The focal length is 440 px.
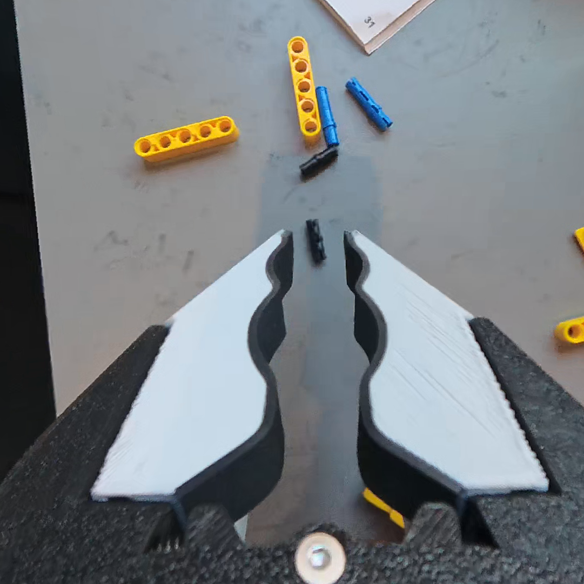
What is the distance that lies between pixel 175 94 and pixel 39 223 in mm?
76

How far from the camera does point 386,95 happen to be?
0.558ft

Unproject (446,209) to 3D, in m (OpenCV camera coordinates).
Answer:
(0.061, -0.032, 0.166)

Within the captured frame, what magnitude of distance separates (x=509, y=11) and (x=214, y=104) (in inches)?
4.89

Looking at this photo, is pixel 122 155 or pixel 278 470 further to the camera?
pixel 122 155

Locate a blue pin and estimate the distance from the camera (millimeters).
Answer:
(328, 117), 167 millimeters

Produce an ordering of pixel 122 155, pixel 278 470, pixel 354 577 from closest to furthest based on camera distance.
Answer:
pixel 354 577, pixel 278 470, pixel 122 155

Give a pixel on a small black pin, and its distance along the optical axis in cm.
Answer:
(314, 241), 16.8 cm

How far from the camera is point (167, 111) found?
18.0cm

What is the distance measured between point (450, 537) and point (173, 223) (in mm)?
151

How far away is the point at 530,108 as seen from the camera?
0.163m

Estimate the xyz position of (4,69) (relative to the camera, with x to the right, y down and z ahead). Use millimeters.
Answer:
(-192, -150, 306)

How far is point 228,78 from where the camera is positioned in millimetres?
177

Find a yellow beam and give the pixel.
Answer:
(304,86)

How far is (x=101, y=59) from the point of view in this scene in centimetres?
18.3

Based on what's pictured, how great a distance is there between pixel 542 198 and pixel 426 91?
0.204 ft

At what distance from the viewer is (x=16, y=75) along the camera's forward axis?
30.7 cm

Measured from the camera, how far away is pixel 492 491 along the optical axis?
0.203ft

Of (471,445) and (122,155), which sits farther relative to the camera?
(122,155)

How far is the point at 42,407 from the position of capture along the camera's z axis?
0.263 meters
